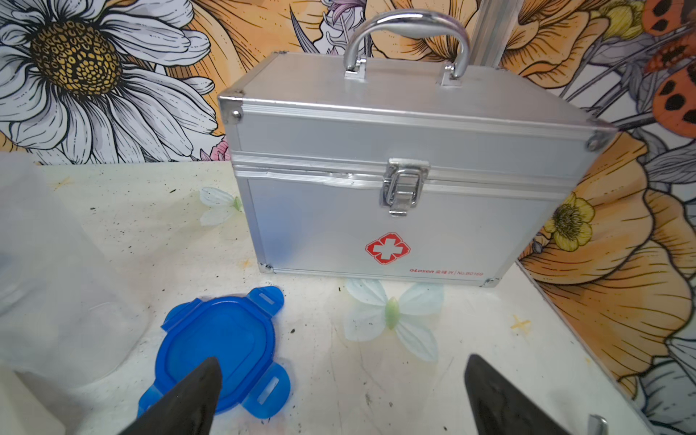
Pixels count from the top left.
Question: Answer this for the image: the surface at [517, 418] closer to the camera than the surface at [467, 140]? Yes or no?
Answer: yes

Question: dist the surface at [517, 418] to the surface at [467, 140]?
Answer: Estimated: 14.3 cm.

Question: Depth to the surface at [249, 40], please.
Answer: Somewhere near 34.7 cm.

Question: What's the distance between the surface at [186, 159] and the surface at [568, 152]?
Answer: 50.8 cm

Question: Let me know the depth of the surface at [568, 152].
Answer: 16.7 cm or so.

